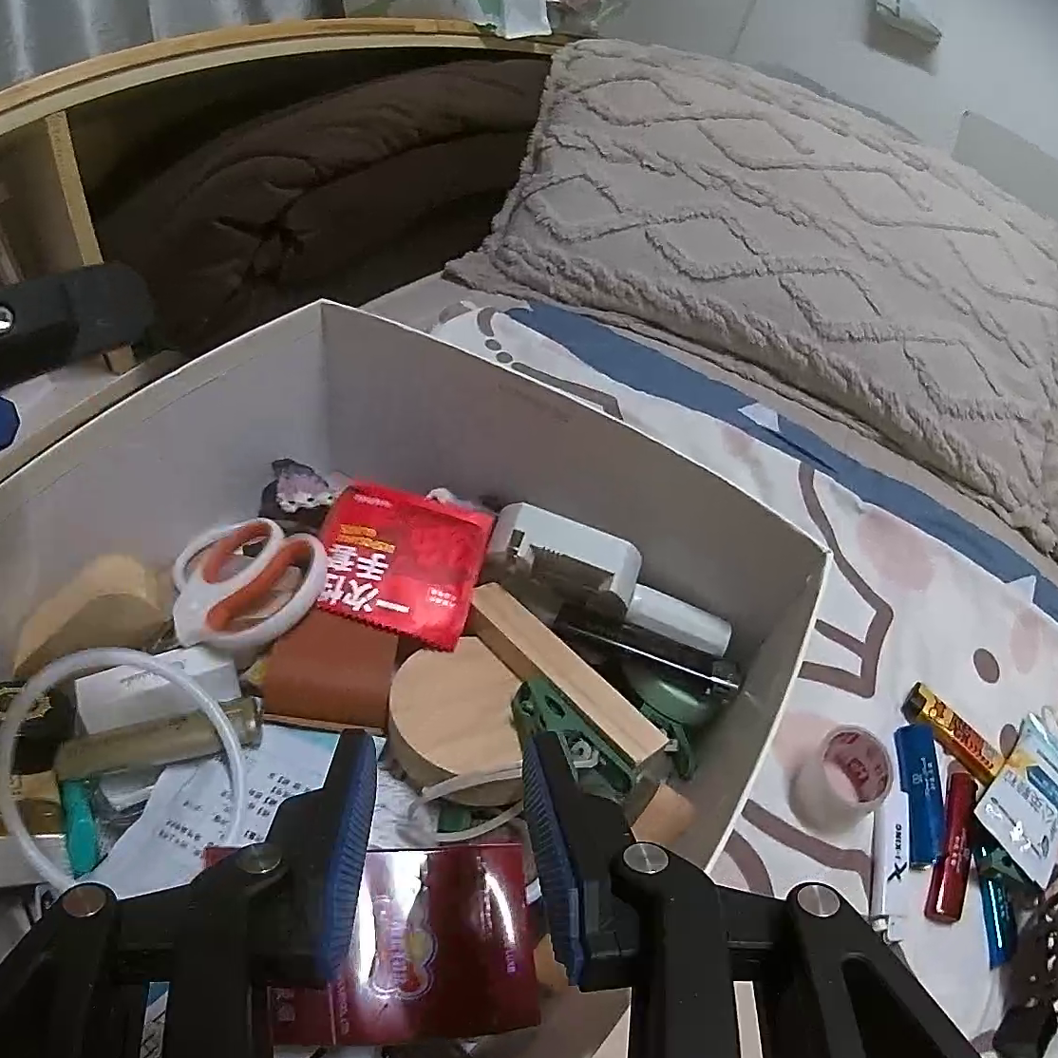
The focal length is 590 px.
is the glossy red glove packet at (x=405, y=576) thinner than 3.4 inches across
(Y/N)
Y
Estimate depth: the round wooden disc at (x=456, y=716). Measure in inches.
7.7 inches
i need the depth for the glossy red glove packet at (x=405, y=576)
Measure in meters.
0.222 meters
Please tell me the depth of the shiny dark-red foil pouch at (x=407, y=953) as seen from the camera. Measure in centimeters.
13.1 centimeters
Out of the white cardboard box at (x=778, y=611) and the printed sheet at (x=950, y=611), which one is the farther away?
the printed sheet
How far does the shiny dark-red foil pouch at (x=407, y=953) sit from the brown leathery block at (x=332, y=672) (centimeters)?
10.1 centimeters
